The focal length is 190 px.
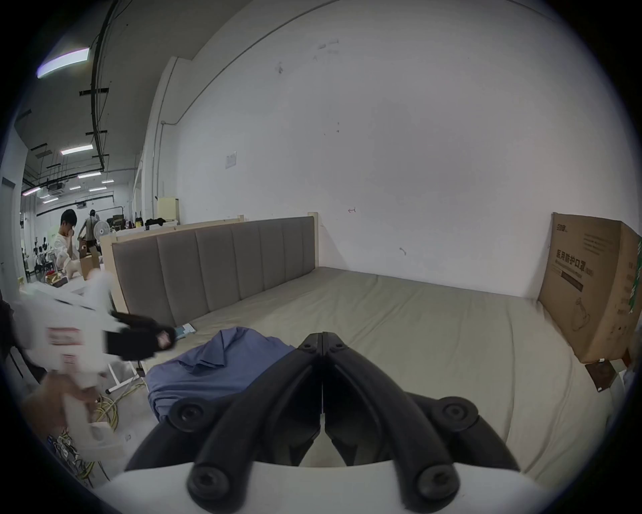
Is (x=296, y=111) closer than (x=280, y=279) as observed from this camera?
No

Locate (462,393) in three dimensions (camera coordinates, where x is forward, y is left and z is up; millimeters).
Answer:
(284, -331, -317)

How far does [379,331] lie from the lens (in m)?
0.582

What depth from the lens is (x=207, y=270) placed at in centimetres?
67.0

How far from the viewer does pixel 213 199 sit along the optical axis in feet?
6.656

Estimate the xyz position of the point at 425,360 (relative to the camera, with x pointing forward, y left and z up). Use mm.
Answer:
(422, -289, -283)

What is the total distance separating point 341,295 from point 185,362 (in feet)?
2.219

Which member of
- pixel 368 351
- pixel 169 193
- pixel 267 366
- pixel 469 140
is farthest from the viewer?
pixel 169 193

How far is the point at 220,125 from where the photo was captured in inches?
68.92

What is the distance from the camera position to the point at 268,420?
0.146ft

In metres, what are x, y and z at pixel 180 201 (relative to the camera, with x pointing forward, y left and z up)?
(2.682, 2.503, 0.996)

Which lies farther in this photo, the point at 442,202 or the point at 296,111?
the point at 296,111

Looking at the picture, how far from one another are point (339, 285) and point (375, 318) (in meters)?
0.351

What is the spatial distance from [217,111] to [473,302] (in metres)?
3.133

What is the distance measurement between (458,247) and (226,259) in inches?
45.25

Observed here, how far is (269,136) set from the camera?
139.8 cm

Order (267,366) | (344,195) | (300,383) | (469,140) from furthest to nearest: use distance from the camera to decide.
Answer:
(344,195)
(469,140)
(267,366)
(300,383)

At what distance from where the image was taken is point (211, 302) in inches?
27.24

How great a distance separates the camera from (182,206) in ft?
8.643

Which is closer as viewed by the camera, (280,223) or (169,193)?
(280,223)

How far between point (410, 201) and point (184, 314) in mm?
1209

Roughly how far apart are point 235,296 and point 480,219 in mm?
1285

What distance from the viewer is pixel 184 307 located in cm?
58.9
